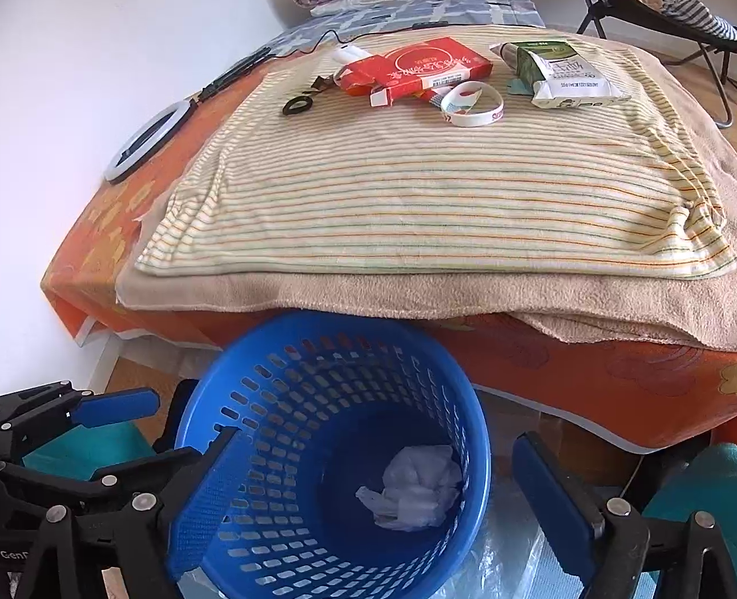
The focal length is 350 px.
the spot at [465, 57] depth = 29.2 centimeters
the spot at [641, 133] or the spot at [258, 411] farther away = the spot at [258, 411]
the spot at [456, 376] depth from viewpoint = 21.3 centimeters
depth order the spot at [79, 328] vs the spot at [479, 582] - farther = the spot at [79, 328]
the spot at [479, 582]–the spot at [456, 376] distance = 30.6 centimeters
the spot at [391, 283] camera range = 20.2 centimeters
the spot at [79, 328] to the spot at [258, 411] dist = 65.9 centimeters
